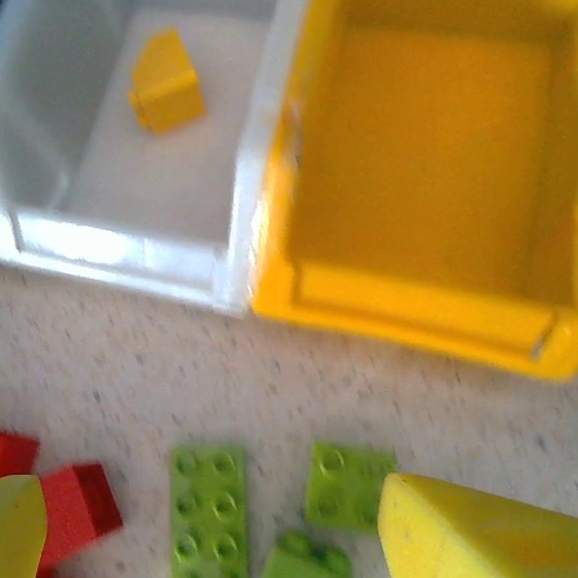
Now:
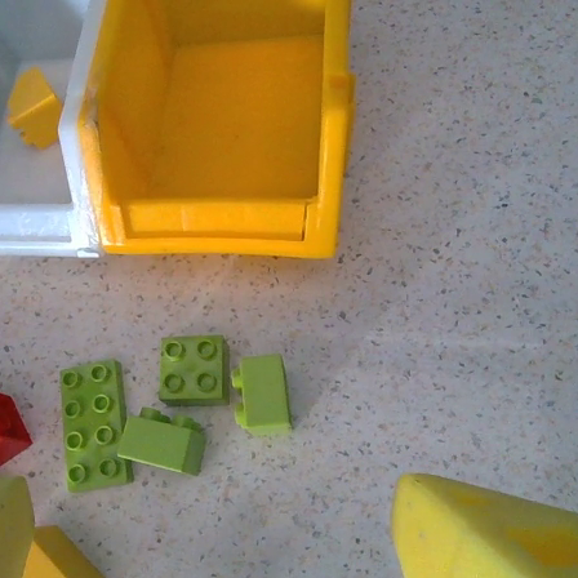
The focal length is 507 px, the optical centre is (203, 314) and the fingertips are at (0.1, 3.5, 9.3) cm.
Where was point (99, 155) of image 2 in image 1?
[290, 203]
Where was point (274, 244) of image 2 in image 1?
[492, 353]
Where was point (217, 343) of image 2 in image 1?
[385, 462]
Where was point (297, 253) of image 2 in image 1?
[520, 370]
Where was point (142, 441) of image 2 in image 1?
out of view
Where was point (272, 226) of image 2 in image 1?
[497, 330]
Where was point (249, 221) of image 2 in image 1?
[467, 319]
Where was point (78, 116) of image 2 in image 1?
[270, 142]
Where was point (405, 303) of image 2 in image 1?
out of view
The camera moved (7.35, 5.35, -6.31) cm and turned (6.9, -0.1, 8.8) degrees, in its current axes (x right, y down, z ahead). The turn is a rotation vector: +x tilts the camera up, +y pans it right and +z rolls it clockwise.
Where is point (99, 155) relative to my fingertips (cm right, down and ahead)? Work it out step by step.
In image 1: (290, 203)
Lens distortion: small
With the camera's turn undone = (290, 203) rotated by (-6.9, 0.1, -8.8) degrees = (276, 254)
Shift in x = 276 - 99 = 177 px
Pixels from centre = 276 - 203 = 73 px
Depth = (focal length · move right - pixels from centre · move ahead) / shift = (507 · 7.35 - 73 · (-6.31)) / 177 = (3726.45 - (-460.63)) / 177 = 4187.08 / 177 = 23.7 cm
Right of the camera = (x - centre x) · depth / focal length = (99 - 203) · 23.7 / 507 = -4.9 cm
Down from the camera = (y - centre y) · depth / focal length = (155 - 314) · 23.7 / 507 = -7.4 cm
Offset = (right, down, depth) - fingertips = (-4.9, -7.4, 23.7) - (0.1, 3.5, 9.3) = (-5.0, -10.9, 14.4) cm
Between the fingers? no
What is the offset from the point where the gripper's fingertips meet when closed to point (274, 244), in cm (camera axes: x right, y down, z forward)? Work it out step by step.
In image 1: (492, 353)
Lens distortion: small
With the camera's turn undone = (492, 353) rotated by (-6.9, 0.1, -8.8) degrees = (504, 369)
Shift in x = 504 - 274 = 230 px
Pixels from centre = 504 - 203 = 301 px
Depth = (focal length · move right - pixels from centre · move ahead) / shift = (507 · 7.35 - 301 · (-6.31)) / 230 = (3726.45 - (-1899.31)) / 230 = 5625.76 / 230 = 24.5 cm
Right of the camera = (x - centre x) · depth / focal length = (274 - 203) · 24.5 / 507 = 3.4 cm
Down from the camera = (y - centre y) · depth / focal length = (244 - 314) · 24.5 / 507 = -3.4 cm
Offset = (right, down, depth) - fingertips = (3.4, -3.4, 24.5) - (0.1, 3.5, 9.3) = (3.3, -6.9, 15.2) cm
Between the fingers? no
